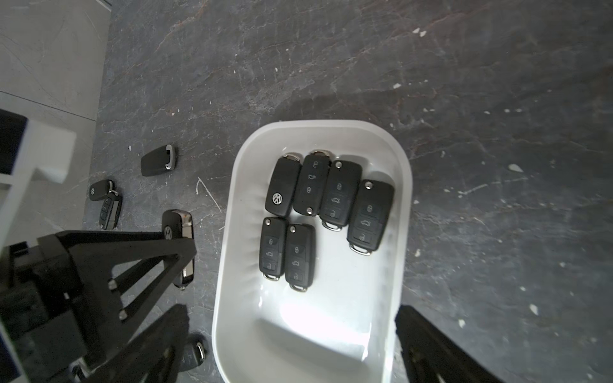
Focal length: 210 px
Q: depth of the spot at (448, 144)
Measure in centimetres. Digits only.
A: 19.9
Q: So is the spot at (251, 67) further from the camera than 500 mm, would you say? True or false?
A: false
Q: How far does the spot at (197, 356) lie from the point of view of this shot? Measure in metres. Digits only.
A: 0.294
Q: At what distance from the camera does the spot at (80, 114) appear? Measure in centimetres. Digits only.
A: 51.0
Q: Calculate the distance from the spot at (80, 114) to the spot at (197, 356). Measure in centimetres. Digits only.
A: 57.7
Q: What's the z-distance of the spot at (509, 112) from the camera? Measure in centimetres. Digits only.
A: 18.2
